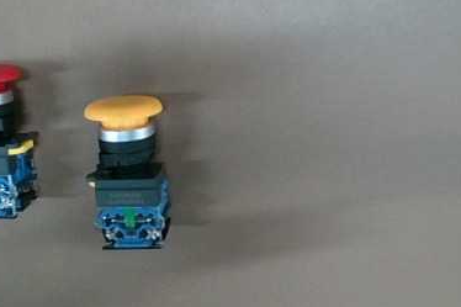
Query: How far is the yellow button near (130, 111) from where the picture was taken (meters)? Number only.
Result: 0.238
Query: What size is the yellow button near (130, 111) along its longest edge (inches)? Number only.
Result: 1.5
